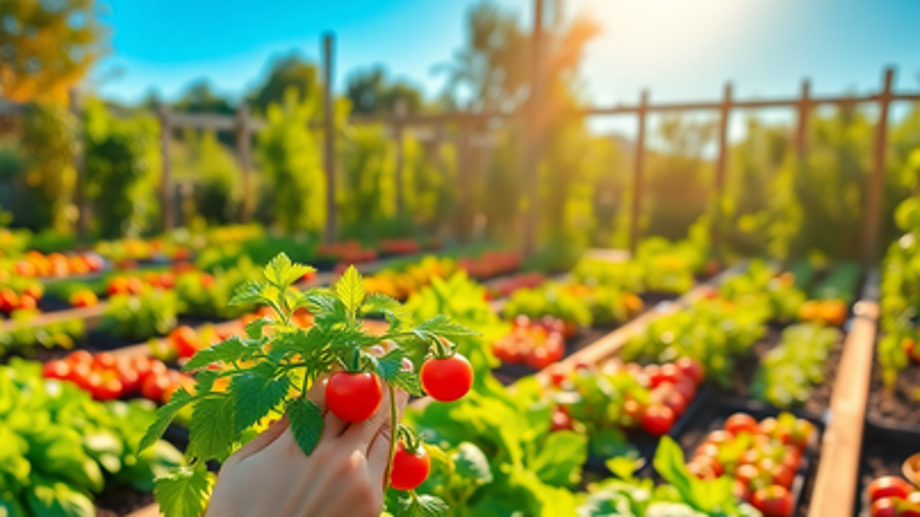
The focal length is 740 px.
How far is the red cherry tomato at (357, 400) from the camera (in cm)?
85.6
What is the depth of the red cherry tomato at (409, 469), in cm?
100.8
